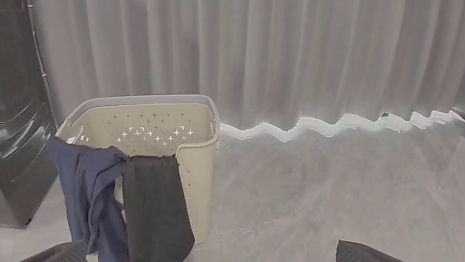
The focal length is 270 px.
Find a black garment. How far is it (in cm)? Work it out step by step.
Pixel: (155, 213)
Opposite edges: (125, 224), (189, 215)
Size in the image = √((189 − 125)² + (224 − 215)²) = 65 px
Actual size ≈ 14.1 cm
Distance = focal length × actual size / size in the image = 270 × 14.1 / 65 = 58.6 cm
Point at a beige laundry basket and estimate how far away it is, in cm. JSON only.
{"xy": [177, 127], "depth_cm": 78.9}
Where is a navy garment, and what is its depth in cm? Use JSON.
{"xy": [86, 194], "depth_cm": 52.6}
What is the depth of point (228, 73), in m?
1.08
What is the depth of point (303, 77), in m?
1.09
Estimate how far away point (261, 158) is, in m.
1.06
